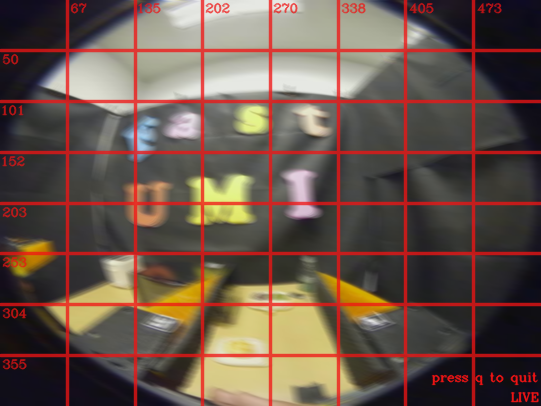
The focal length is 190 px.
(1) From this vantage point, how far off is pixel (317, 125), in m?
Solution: 1.047 m
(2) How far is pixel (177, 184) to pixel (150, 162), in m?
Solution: 0.280 m
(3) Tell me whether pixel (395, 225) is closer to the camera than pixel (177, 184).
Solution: yep
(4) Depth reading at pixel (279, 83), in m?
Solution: 1.161 m
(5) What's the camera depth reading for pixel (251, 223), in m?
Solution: 0.986 m
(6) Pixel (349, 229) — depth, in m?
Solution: 0.975 m
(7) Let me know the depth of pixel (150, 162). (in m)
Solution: 0.947 m
